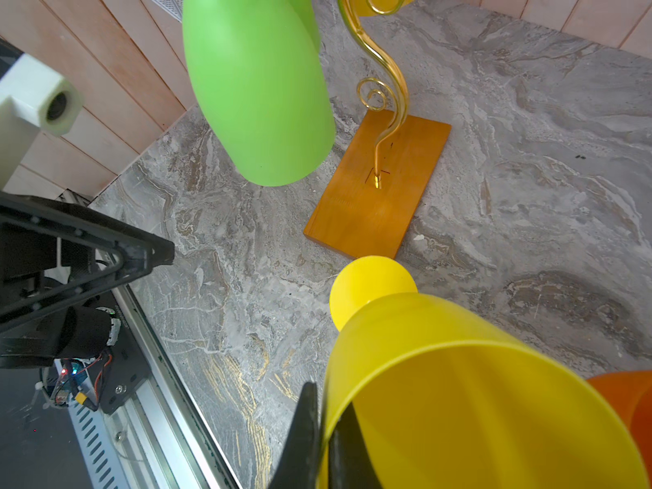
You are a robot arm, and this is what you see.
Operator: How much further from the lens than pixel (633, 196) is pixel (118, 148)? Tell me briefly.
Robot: By about 23.2 centimeters.
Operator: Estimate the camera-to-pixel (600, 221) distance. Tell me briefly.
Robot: Pixel (600, 221) sits about 31.7 centimeters away.
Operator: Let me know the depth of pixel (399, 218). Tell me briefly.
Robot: 34.4 centimeters from the camera.
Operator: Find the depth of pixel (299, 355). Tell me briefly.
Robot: Close to 33.2 centimeters.
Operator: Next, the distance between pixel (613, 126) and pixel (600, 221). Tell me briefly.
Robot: Close to 12.7 centimeters.
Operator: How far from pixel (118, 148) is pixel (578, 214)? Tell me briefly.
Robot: roughly 77.2 centimeters
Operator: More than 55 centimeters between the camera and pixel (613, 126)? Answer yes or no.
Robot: no
